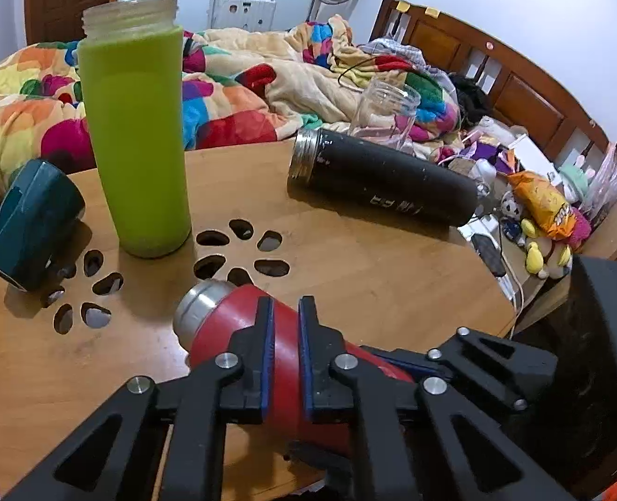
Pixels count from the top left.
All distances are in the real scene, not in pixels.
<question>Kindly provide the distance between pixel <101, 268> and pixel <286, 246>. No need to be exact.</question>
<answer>16 centimetres.</answer>
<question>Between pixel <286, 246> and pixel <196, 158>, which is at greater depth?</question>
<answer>Pixel <196, 158>.</answer>
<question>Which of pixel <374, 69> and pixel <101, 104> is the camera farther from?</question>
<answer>Pixel <374, 69>.</answer>
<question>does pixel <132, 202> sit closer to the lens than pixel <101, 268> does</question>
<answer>Yes.</answer>
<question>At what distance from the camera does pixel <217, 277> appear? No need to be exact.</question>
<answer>21 centimetres.</answer>
